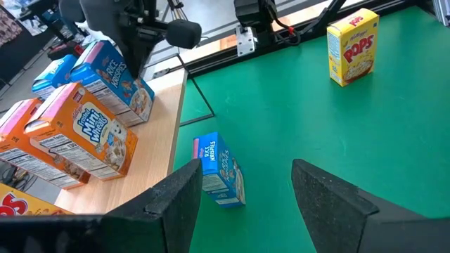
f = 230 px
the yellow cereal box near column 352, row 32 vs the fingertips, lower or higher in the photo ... higher
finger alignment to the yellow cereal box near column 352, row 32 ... 206 mm right, 79 mm up
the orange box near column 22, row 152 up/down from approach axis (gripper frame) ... 65 mm down
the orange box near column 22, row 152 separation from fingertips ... 307 mm
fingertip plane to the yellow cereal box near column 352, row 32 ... 329 mm
